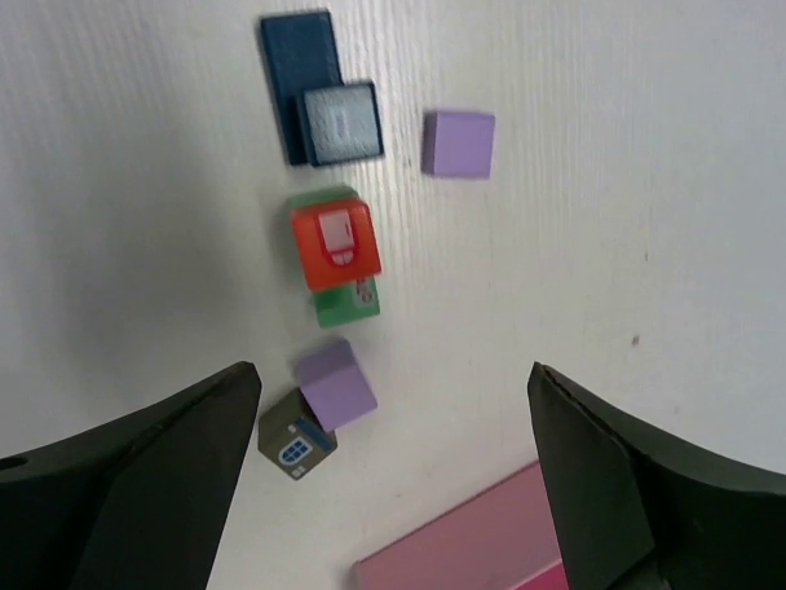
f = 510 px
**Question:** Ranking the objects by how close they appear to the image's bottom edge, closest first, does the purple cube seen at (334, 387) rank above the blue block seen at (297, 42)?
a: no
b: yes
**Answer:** b: yes

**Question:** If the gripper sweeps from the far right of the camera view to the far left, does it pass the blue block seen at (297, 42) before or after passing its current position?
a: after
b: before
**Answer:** a: after

